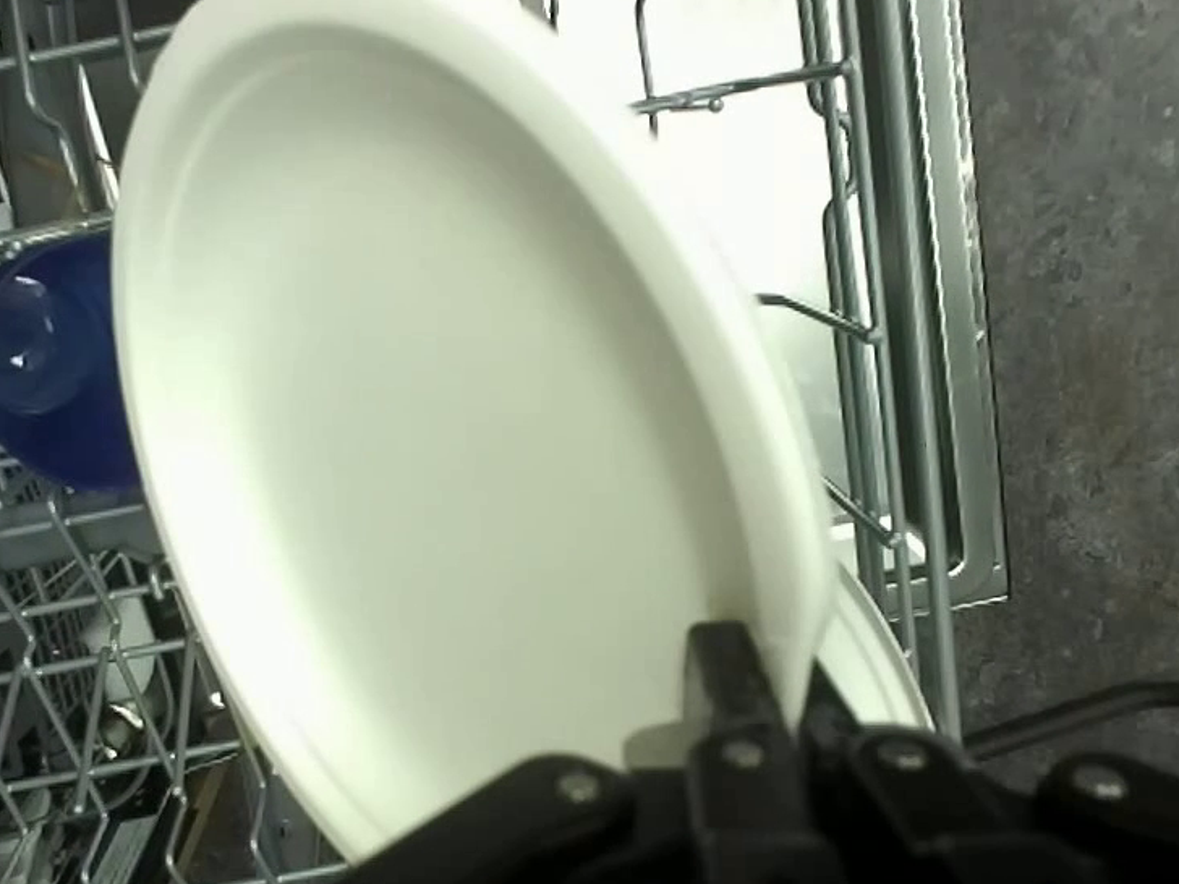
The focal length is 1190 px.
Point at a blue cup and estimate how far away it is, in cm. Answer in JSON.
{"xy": [29, 347], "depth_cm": 35.0}
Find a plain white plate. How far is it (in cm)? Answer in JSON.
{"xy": [468, 420], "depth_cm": 20.6}
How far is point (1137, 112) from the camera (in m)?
1.007
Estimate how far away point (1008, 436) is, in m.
1.097
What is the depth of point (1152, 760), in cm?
119.5
